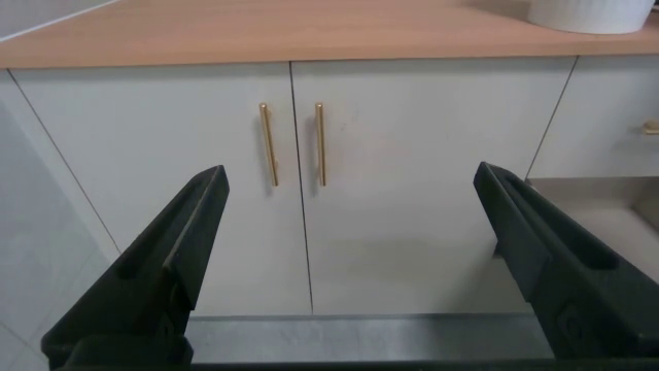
So how far away from us is pixel (578, 54) in this picture (inches)? A rough figure will do. Answer in JSON.
Answer: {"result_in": 17}
I need to know if pixel (175, 109) is closer than 9.1in to the camera. Answer in JSON.
Answer: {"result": false}
I'd like to know the distance between pixel (285, 289) and pixel (414, 297). Use inches. A rough figure will do. Answer in JSON.
Answer: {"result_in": 12}
